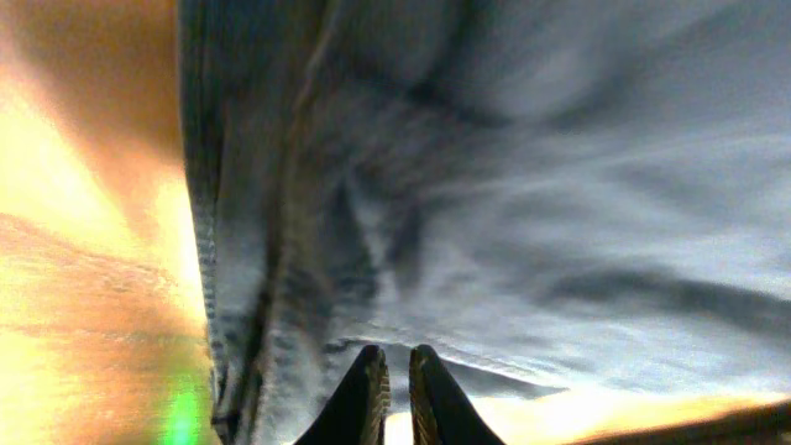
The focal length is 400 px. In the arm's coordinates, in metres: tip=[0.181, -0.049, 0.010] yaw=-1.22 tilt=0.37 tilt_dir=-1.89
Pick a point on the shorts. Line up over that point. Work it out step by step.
Shorts: pixel (494, 186)
Spot straight below the gripper: (369, 291)
Offset right in the image ~ 0.033 m
Offset up in the image ~ 0.030 m
Image right, in the arm's axes = (cos(yaw), sin(yaw)) = (cos(-1.22), sin(-1.22)) = (0.344, -0.939)
Image up, in the arm's axes = (-sin(yaw), cos(yaw)) = (0.939, 0.344)
Move = offset right * image right + offset up * image up = 0.033 * (0.344, -0.939) + 0.030 * (0.939, 0.344) = (0.040, -0.021) m
Goal = tip + move = (0.181, -0.049) + (0.040, -0.021) = (0.221, -0.070) m
Distance to move = sqrt(0.040**2 + (-0.021)**2) = 0.045 m
Lined up to begin with (within 0.02 m)? 0.045 >= 0.02, so no
